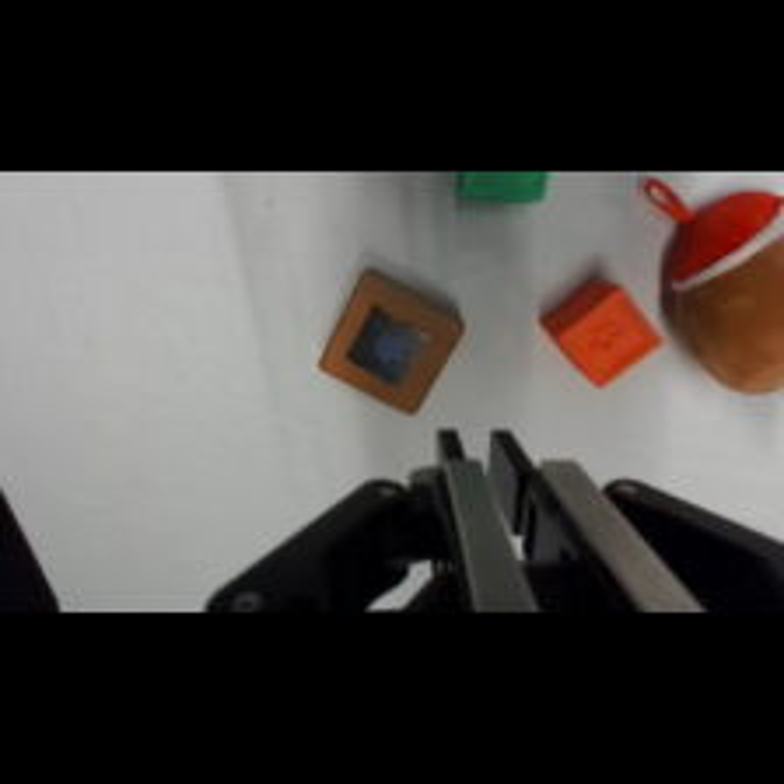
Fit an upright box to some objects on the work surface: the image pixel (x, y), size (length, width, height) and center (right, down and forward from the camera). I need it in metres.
orange cube: [600, 330], [0.063, 0.059, 0.050], [0.160, -0.048, 0.337] m

